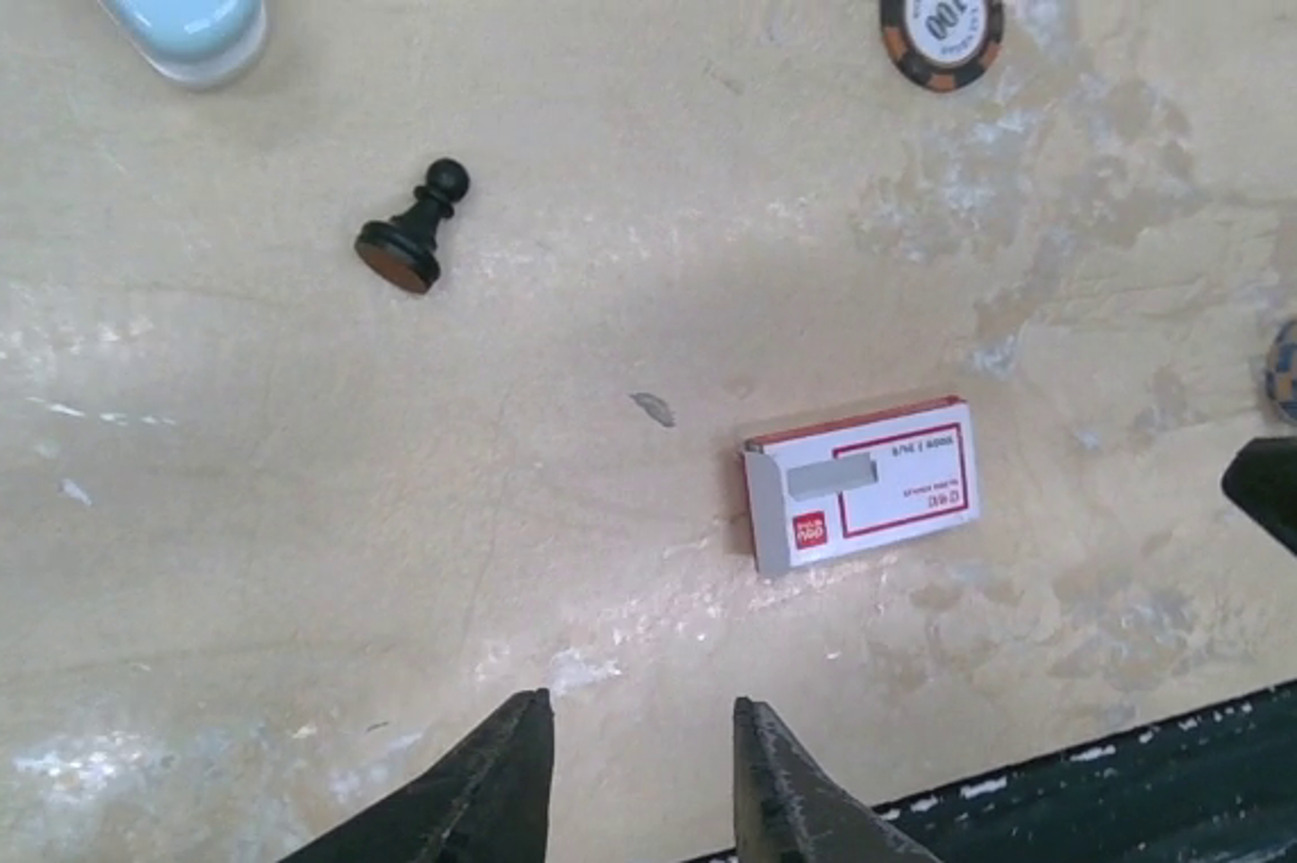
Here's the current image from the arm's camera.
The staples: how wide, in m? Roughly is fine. Maybe 0.04 m.
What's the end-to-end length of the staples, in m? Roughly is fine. 0.07 m, roughly.
